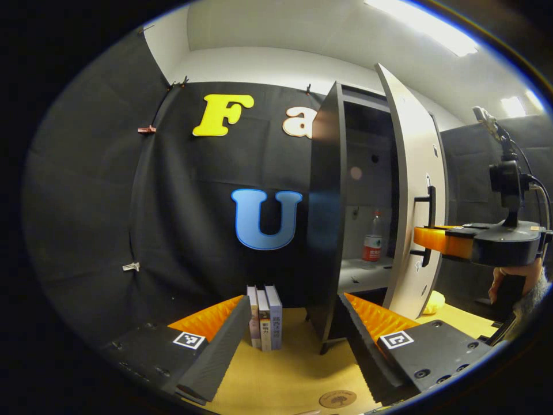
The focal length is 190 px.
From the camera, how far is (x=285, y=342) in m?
0.52

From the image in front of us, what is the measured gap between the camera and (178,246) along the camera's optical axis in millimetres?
761

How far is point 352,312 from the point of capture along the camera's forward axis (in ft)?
0.34

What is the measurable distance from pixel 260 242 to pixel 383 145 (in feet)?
2.54

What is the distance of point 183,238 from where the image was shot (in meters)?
0.77

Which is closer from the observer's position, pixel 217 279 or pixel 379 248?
pixel 379 248

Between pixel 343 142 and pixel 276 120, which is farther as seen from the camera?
pixel 276 120

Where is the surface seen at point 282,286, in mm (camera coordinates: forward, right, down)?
(833, 24, 443)

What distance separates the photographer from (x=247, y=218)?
0.82 metres

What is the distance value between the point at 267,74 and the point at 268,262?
1296mm

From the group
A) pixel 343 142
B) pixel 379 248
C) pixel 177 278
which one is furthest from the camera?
pixel 177 278

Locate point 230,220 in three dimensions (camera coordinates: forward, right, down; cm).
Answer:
(81.2, -21.0, 6.6)

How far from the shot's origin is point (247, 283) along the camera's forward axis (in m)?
0.81

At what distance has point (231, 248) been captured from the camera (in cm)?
80.8

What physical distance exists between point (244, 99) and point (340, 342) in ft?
4.54

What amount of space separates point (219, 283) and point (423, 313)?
3.397 feet

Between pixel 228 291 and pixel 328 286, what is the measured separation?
0.58m

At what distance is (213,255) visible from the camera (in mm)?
793

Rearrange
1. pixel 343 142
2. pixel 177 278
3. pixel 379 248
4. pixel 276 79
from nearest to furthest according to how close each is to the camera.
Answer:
pixel 343 142 < pixel 379 248 < pixel 177 278 < pixel 276 79

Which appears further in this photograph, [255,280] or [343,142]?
[255,280]

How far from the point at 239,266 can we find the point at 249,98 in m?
1.00

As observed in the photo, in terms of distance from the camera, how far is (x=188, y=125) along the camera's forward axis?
795mm

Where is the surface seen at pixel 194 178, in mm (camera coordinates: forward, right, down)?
(790, -384, -153)
